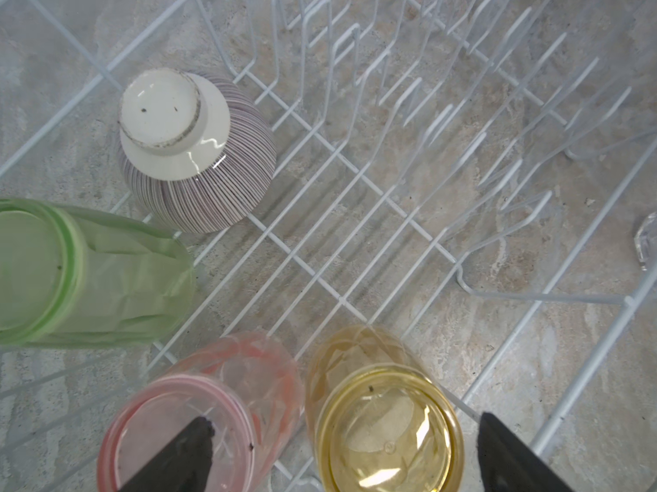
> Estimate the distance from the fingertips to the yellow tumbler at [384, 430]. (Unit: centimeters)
around 4.1 centimeters
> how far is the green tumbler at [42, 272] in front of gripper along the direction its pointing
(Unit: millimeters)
around 56 millimeters
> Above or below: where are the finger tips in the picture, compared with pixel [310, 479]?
above
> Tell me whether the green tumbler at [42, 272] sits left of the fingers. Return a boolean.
true
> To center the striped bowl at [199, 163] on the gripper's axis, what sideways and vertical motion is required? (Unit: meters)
0.085 meters to the left, then 0.058 meters up
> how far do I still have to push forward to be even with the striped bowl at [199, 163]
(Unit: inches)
around 5.1 inches
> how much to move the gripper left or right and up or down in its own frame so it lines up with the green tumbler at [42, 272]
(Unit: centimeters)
13.1 centimeters to the left, then 2.6 centimeters up
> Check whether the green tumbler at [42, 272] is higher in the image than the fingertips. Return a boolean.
true
